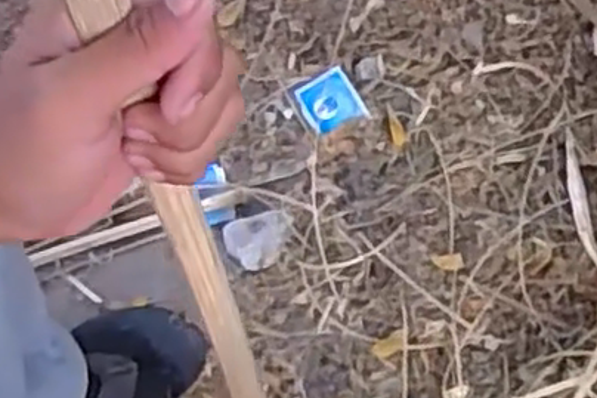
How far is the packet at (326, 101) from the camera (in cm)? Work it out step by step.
Edges: (300, 119), (357, 90)
Real size ~ 6.6 cm
Size in the image = sqrt((357 - 300)**2 + (119 - 90)**2) = 64 px
Focal length ~ 950 px
Distance = focal length * real size / size in the image = 950 * 6.6 / 64 = 98.0 cm
